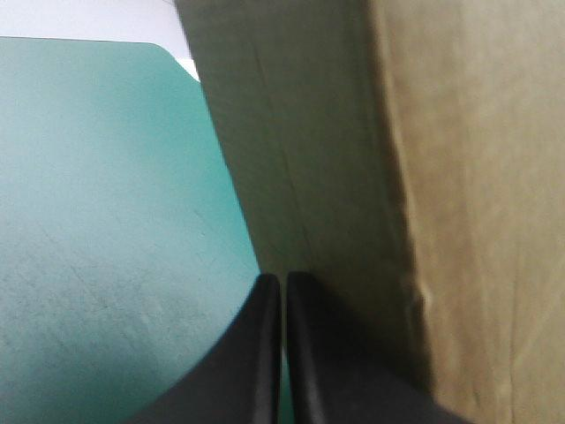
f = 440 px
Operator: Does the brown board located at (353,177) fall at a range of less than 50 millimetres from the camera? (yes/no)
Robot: No
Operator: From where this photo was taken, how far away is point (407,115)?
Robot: 66 millimetres
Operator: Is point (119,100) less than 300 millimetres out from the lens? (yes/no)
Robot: No
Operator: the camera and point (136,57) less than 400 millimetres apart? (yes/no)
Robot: No
